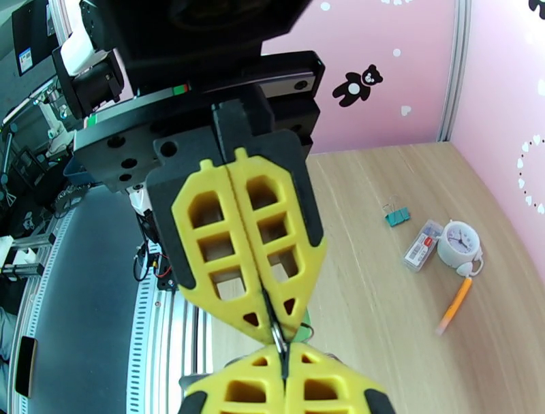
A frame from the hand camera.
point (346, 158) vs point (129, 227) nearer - Point (129, 227).
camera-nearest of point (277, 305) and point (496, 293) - Point (277, 305).
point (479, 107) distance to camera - 0.60 metres.
